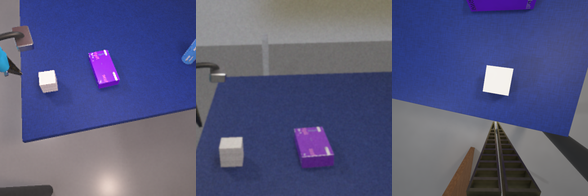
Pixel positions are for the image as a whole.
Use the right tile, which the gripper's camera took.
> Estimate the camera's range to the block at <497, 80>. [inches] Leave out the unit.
7.7
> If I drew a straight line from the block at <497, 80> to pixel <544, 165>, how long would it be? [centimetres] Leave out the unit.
150.9
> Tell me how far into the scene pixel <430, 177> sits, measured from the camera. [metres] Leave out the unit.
1.477
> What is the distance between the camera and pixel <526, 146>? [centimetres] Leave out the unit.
117.7
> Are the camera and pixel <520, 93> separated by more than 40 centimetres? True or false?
false
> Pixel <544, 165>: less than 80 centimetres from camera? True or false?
false
